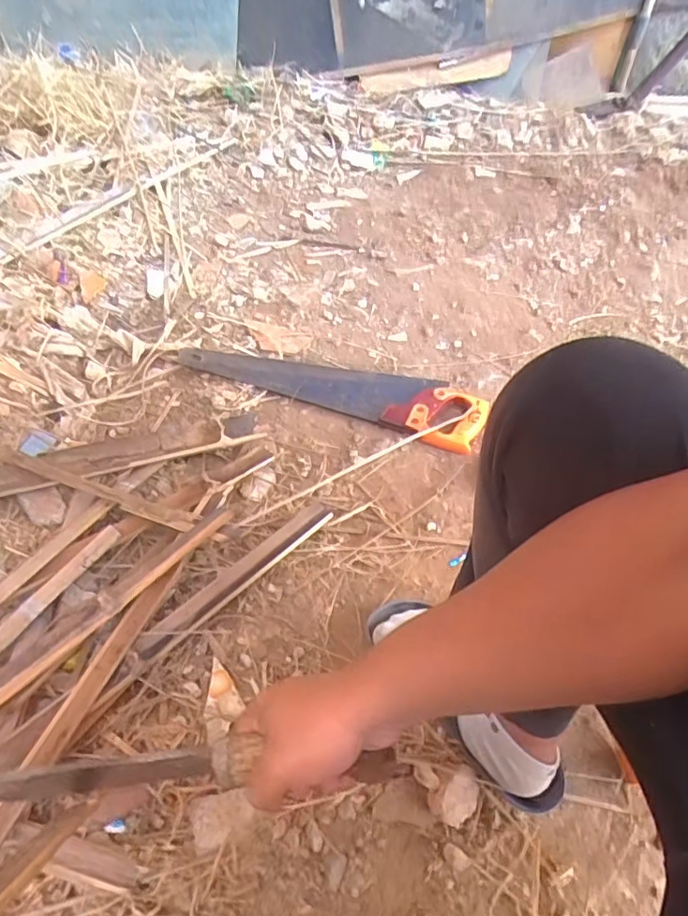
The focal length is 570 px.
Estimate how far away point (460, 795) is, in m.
0.582
